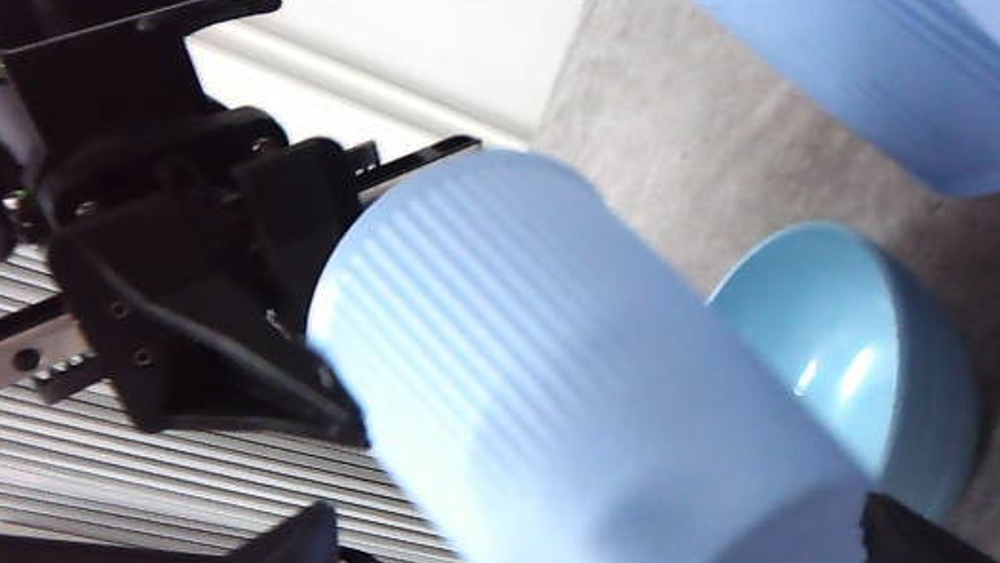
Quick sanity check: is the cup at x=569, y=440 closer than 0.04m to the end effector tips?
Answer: yes
